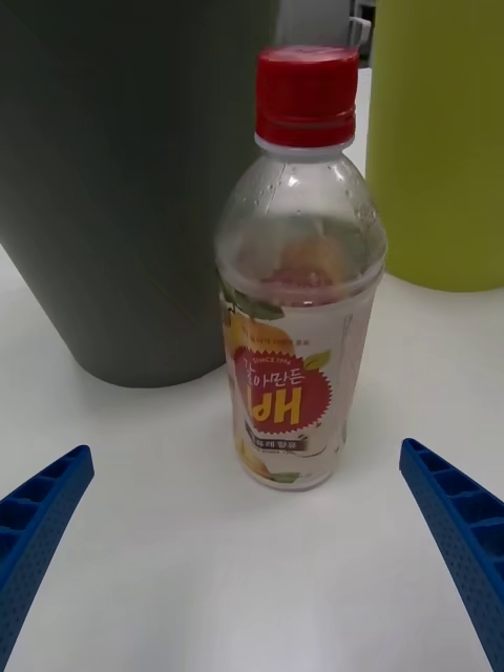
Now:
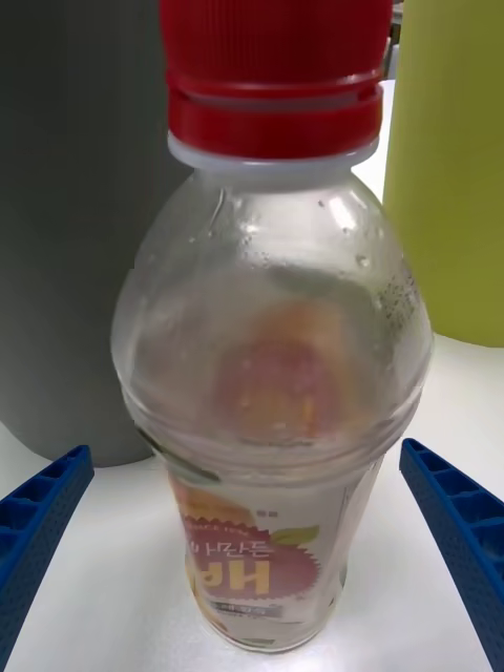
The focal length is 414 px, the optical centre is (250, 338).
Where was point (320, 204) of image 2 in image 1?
[328, 167]
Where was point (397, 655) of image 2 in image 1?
[383, 486]
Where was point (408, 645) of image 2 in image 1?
[391, 480]
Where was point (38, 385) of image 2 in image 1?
[123, 312]
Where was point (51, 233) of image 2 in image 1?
[152, 195]
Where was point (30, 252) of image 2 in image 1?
[138, 208]
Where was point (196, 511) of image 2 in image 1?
[262, 346]
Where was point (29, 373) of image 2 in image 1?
[119, 301]
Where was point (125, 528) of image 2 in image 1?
[182, 424]
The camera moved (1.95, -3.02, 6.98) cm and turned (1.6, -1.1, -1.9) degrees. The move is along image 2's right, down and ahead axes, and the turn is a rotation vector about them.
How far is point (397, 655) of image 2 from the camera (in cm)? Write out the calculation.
Match in image 1: (383, 486)
Lens distortion: small
Without the rotation = (383, 486) rotated by (-1.6, 1.1, 1.9) degrees = (388, 505)
Shift in y = 505 - 655 = -150 px
Pixels from centre = 505 - 338 = 167 px
Depth = (focal length · move down - pixels from centre · move ahead) / shift = (414 · (-3.02) - 167 · 6.98) / (-150) = (-1250.28 - 1165.66) / (-150) = -2415.94 / (-150) = 16.1 cm
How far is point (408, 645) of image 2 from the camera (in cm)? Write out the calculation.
Match in image 1: (391, 480)
Lens distortion: small
Without the rotation = (391, 480) rotated by (-1.6, 1.1, 1.9) degrees = (396, 499)
Shift in y = 499 - 645 = -146 px
Pixels from centre = 499 - 338 = 161 px
Depth = (focal length · move down - pixels from centre · move ahead) / shift = (414 · (-3.02) - 161 · 6.98) / (-146) = (-1250.28 - 1123.78) / (-146) = -2374.06 / (-146) = 16.3 cm
